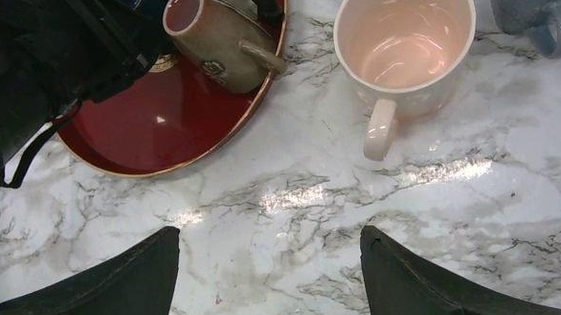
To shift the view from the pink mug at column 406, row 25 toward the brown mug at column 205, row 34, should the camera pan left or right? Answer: left
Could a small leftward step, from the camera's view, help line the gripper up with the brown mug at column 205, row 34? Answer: yes
